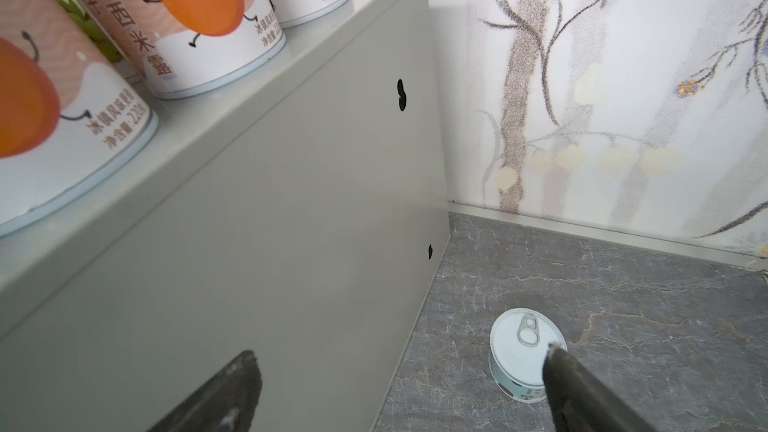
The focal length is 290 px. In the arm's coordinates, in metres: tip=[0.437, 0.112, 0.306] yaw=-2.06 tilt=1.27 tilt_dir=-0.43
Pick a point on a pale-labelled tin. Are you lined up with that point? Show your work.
Pale-labelled tin: at (522, 352)
Spot straight below the gripper: below the picture
Offset right in the picture ≈ 0.087 m
Offset up in the picture ≈ 0.079 m
Picture right, in the arm's axes = (cos(yaw), sin(yaw)) = (cos(-2.06), sin(-2.06)) = (-0.470, -0.883)
Picture up, in the arm's axes = (-sin(yaw), cos(yaw)) = (0.883, -0.470)
Move = offset right × picture right + offset up × picture up = 0.087 × (-0.470, -0.883) + 0.079 × (0.883, -0.470) = (0.029, -0.114) m
New position = tip + move = (0.437, 0.112) + (0.029, -0.114) = (0.466, -0.002) m
Length of the move = √(0.029² + (-0.114)²) = 0.118 m
Lined up (within 0.02 m)? 0.118 ≥ 0.02, so no
